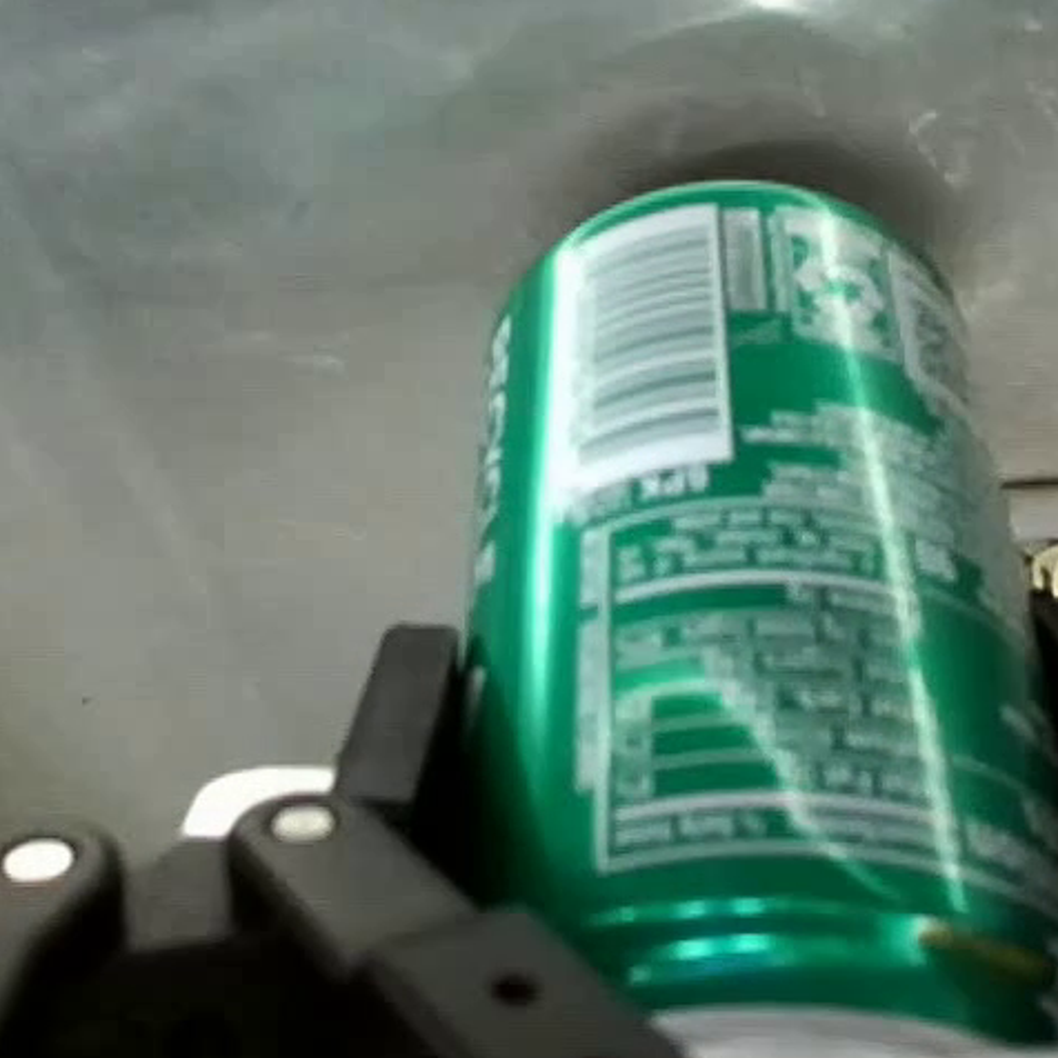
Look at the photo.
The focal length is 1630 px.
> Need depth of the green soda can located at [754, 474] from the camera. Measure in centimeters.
About 14.6cm.
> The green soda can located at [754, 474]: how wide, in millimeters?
Approximately 53mm.
